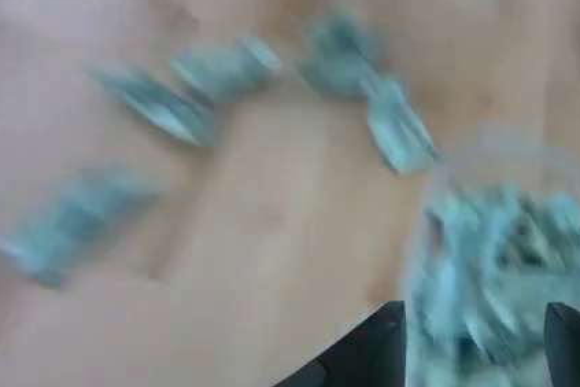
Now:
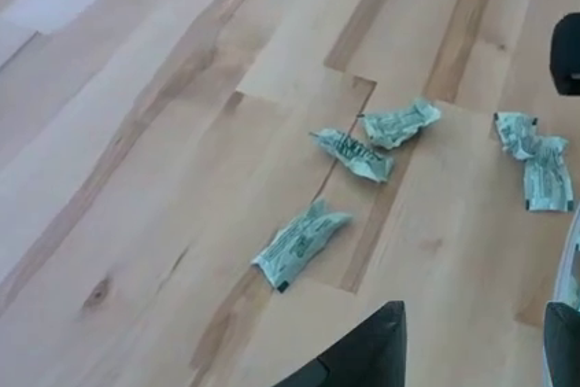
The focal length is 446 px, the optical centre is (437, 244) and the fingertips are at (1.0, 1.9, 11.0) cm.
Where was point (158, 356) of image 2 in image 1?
out of view
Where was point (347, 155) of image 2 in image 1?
[146, 104]
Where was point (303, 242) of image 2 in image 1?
[79, 218]
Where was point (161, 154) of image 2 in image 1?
out of view
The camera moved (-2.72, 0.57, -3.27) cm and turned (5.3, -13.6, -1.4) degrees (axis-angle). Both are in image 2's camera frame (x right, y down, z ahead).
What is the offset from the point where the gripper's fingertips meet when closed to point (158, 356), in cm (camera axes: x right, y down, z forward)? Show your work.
In image 1: out of view, so can't triangulate
Depth by eye ≈ 22.1 cm
Right of the camera ≈ -14.0 cm
Down from the camera ≈ 5.6 cm
From the fingertips = (right, down, depth) − fingertips = (-14.0, 5.6, 22.1) − (1.0, 1.9, 11.0) = (-15.0, 3.7, 11.1) cm
Would the fingertips close on that exact spot? no
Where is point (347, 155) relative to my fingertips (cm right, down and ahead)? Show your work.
In image 1: (146, 104)
Lens distortion: small
Without the rotation = (146, 104) rotated by (-5.3, 13.6, 1.4) degrees = (286, 156)
Parallax in x = 286 − 347 = -61 px
Pixels from centre = 286 − 437 = -151 px
Depth = (focal length × move right − pixels from centre × move ahead) / parallax = (446 × (-2.72) − (-151) × (-3.27)) / (-61) = (-1213.12 − 493.77) / (-61) = -1706.89 / (-61) = 28.0 cm
Right of the camera = (x − centre x) × depth / focal length = (347 − 437) × 28.0 / 446 = -5.7 cm
Down from the camera = (y − centre y) × depth / focal length = (155 − 244) × 28.0 / 446 = -5.6 cm
From the fingertips = (right, down, depth) − fingertips = (-5.7, -5.6, 28.0) − (1.0, 1.9, 11.0) = (-6.7, -7.5, 17.0) cm
Would the fingertips close on that exact spot? no
